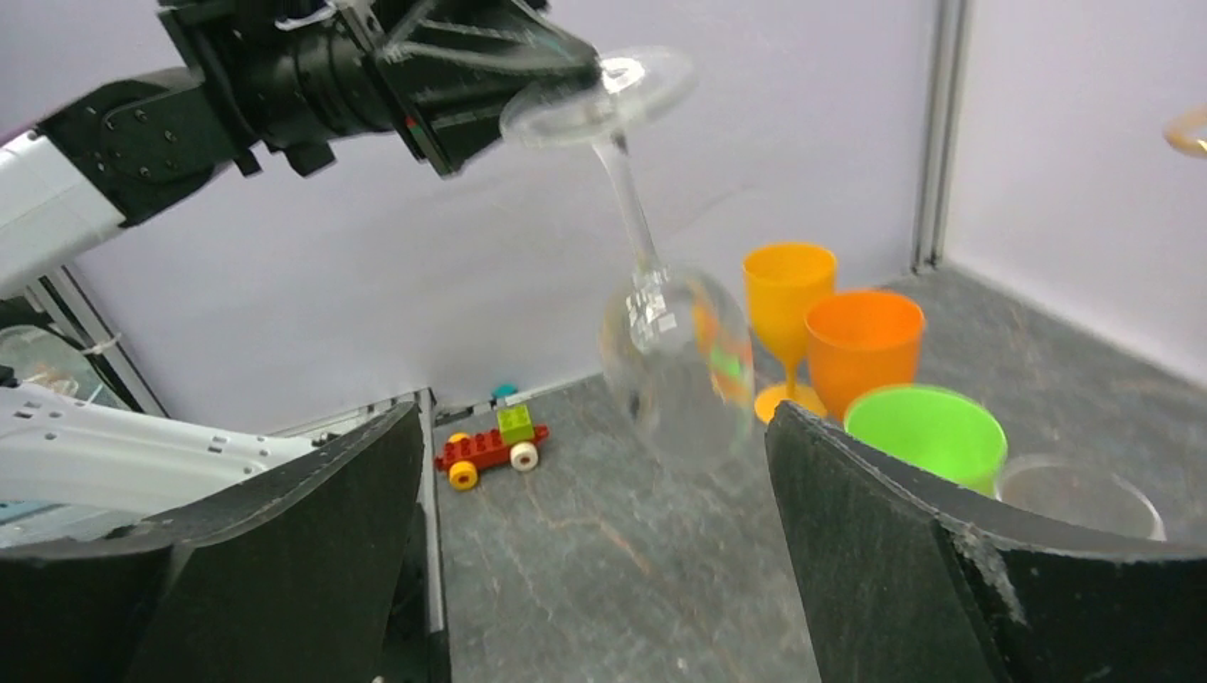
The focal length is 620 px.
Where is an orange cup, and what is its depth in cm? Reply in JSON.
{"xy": [866, 323], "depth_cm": 49.5}
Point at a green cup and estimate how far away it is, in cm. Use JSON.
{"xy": [915, 420], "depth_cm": 38.6}
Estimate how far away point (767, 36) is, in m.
0.69
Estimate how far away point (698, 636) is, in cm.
44.4
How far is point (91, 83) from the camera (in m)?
0.55
